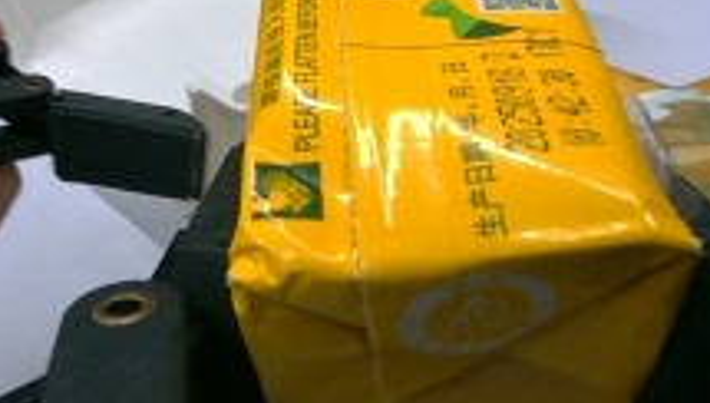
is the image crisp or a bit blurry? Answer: a bit soft and blurry
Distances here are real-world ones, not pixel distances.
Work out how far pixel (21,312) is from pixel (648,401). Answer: approximately 284 mm
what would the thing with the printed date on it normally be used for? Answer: it's normally used to hold a drink.
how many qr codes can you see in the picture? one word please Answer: one
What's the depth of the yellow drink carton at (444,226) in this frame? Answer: approximately 65 mm
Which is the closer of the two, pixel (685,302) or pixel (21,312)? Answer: pixel (685,302)
